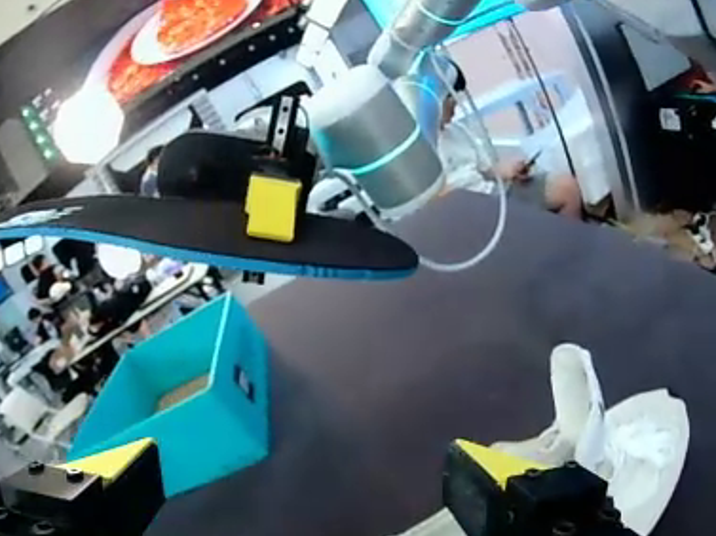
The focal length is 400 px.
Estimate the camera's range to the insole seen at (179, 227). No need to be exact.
17 cm

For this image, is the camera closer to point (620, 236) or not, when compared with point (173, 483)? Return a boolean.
false

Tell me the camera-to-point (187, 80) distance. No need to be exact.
601 cm

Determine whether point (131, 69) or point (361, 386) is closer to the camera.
point (361, 386)

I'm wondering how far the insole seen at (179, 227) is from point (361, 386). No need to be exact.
44 cm

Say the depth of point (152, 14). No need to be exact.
490 cm

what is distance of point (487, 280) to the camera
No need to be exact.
65 cm

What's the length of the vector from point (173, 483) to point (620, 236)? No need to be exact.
80 cm

